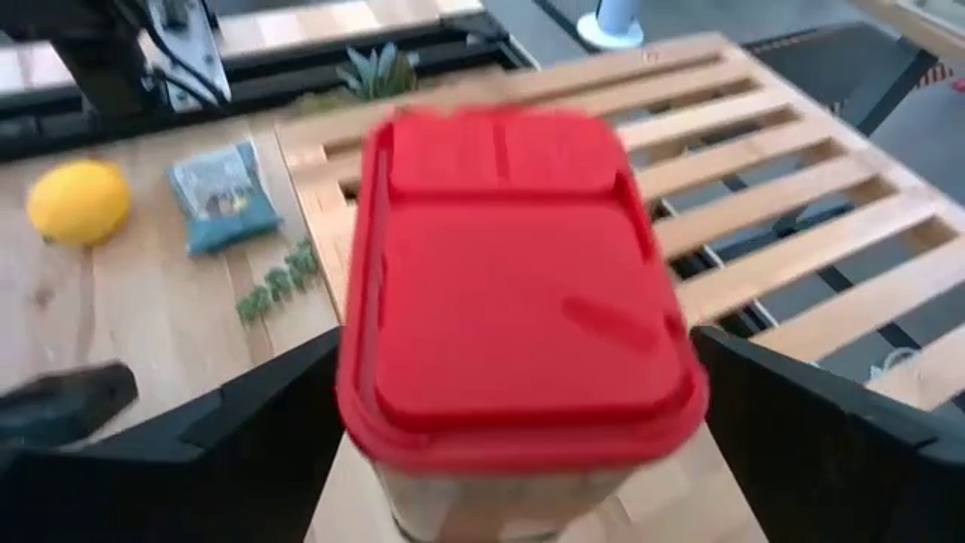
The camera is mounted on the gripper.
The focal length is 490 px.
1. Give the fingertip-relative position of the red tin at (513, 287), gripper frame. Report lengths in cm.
0.6 cm to the left, 2.9 cm up and 3.2 cm back, gripper frame.
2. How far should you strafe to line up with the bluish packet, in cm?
Just about 21.0 cm to the left.
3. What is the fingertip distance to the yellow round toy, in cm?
That's about 37.6 cm.
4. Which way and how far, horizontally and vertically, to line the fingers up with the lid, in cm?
Adjust 0.5 cm to the left and 2.5 cm up.
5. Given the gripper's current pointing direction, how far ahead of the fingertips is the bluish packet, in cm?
That'd be 27.7 cm.
